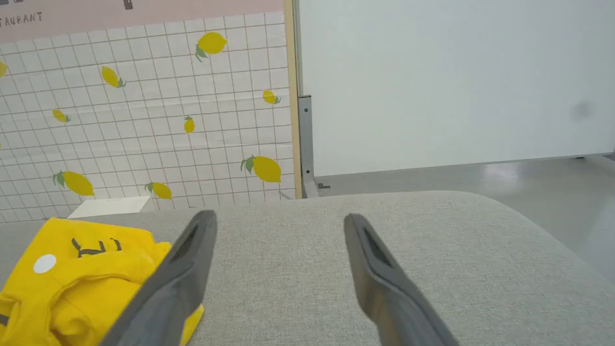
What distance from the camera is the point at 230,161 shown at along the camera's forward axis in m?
0.916

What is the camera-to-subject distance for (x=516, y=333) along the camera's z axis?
0.271 meters

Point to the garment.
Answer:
(55,311)

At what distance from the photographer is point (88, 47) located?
75.1 centimetres

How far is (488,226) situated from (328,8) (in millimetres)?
764

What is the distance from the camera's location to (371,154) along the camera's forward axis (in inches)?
45.15

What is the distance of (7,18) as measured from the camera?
69.8cm

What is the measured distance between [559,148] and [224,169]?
45.88 inches

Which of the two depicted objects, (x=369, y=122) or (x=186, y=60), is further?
(x=369, y=122)

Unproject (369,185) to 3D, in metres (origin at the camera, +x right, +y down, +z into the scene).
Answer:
(0.217, 0.045, 1.172)

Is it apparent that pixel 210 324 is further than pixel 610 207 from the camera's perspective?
No

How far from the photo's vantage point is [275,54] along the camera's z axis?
81.0 cm

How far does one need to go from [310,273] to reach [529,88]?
112.7 cm

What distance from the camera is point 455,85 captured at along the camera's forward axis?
3.535 feet

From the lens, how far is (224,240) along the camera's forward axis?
366mm

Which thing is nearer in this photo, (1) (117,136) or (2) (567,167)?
(1) (117,136)

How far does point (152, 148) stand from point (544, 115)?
1.266 metres

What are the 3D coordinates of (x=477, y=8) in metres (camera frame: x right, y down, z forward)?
(0.484, -0.472, 0.989)
